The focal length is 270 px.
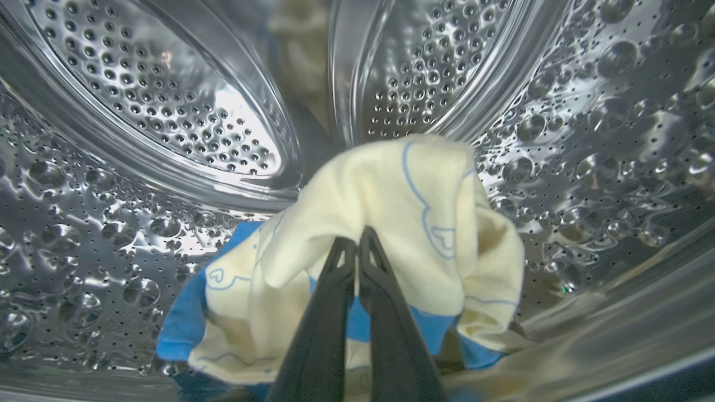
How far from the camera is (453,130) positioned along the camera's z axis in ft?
1.02

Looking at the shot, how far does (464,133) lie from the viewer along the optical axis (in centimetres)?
30.8
